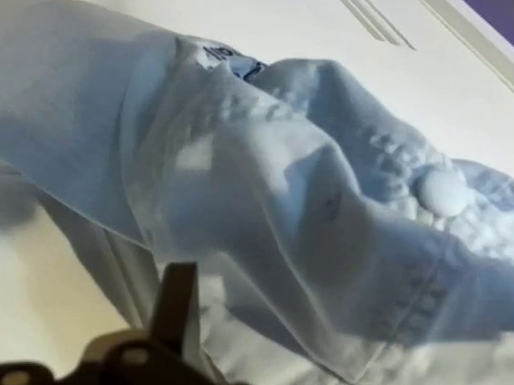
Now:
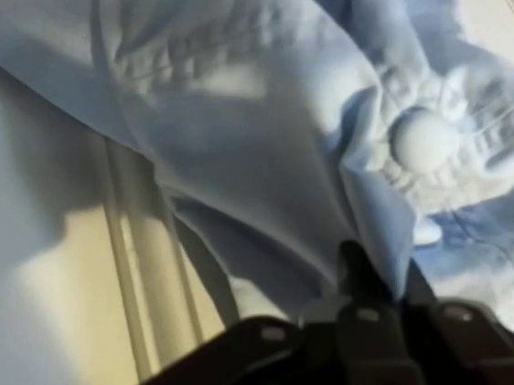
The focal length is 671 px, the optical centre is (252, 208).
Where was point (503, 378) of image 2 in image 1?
on the gripper
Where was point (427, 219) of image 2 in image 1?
out of view
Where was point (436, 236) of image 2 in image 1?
out of view
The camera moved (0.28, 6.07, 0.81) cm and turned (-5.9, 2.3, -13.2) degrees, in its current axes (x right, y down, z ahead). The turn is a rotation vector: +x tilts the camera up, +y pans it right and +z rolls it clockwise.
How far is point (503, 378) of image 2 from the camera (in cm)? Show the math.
In image 1: it moves with the camera, so can't triangulate
Estimated depth ≈ 10.0 cm
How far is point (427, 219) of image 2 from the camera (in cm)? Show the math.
In image 1: out of view, so can't triangulate
Estimated depth ≈ 16.2 cm
